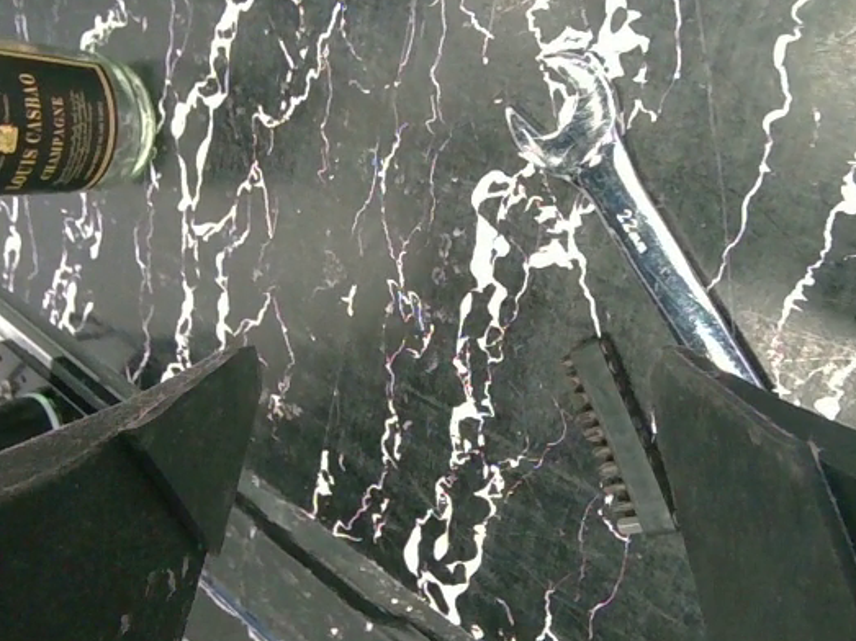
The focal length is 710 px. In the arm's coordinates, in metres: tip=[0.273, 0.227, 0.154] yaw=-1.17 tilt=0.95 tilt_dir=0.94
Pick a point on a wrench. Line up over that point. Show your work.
Wrench: at (635, 254)
Spot straight below the gripper: (649, 284)
Gap right in the image ≈ -0.005 m
Gap up in the image ≈ 0.012 m
Image right, in the arm's axes = (cos(yaw), sin(yaw)) = (cos(-1.17), sin(-1.17)) = (0.390, -0.921)
Image up, in the arm's axes = (-sin(yaw), cos(yaw)) = (0.921, 0.390)
Move = gap right * image right + gap up * image up = -0.005 * (0.390, -0.921) + 0.012 * (0.921, 0.390) = (0.009, 0.009) m
New position = tip + move = (0.273, 0.227) + (0.009, 0.009) = (0.282, 0.236) m
Distance to move = sqrt(0.009^2 + 0.009^2) = 0.013 m
Lined up before the move (within 0.02 m)? 0.013 < 0.02, so yes
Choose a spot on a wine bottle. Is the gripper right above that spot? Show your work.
Wine bottle: at (15, 113)
Spot straight below the gripper: (649, 284)
Gap right in the image ≈ -0.297 m
Gap up in the image ≈ 0.076 m
Image right, in the arm's axes = (cos(yaw), sin(yaw)) = (cos(-1.17), sin(-1.17)) = (0.390, -0.921)
Image up, in the arm's axes = (-sin(yaw), cos(yaw)) = (0.921, 0.390)
Move = gap right * image right + gap up * image up = -0.297 * (0.390, -0.921) + 0.076 * (0.921, 0.390) = (-0.046, 0.303) m
New position = tip + move = (0.273, 0.227) + (-0.046, 0.303) = (0.227, 0.530) m
Distance to move = sqrt((-0.046)^2 + 0.303^2) = 0.306 m
Lined up (within 0.02 m)? 0.306 >= 0.02, so no
